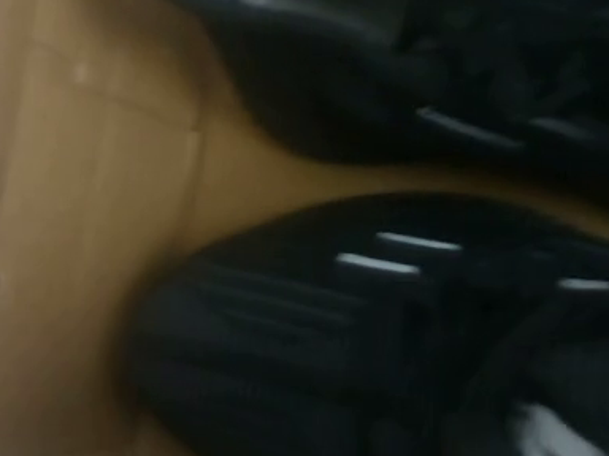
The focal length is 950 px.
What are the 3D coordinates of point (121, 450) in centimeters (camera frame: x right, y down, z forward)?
(-6.2, 7.6, 31.9)

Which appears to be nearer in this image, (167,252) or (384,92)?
(384,92)

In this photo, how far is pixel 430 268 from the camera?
25.8 centimetres

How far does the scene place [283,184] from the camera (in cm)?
33.1

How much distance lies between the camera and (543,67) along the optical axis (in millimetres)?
219

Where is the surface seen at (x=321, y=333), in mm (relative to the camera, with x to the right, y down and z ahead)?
(5, 29, 260)

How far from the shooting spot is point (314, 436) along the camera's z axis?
0.256 m

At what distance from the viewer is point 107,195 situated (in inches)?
11.35

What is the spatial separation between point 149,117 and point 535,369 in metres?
0.148

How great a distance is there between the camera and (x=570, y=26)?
0.207 meters

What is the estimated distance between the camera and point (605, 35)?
20.6 centimetres

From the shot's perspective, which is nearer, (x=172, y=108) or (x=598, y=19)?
(x=598, y=19)

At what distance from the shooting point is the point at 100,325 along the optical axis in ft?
0.971

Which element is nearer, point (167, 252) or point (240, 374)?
point (240, 374)

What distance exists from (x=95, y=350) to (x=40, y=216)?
0.054 metres

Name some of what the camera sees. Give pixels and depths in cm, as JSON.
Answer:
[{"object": "box wall", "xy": [11, 222], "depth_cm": 25.3}, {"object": "shoe", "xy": [313, 364], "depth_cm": 25.9}]

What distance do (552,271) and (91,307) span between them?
0.451 ft

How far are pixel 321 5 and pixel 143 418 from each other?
0.161 m
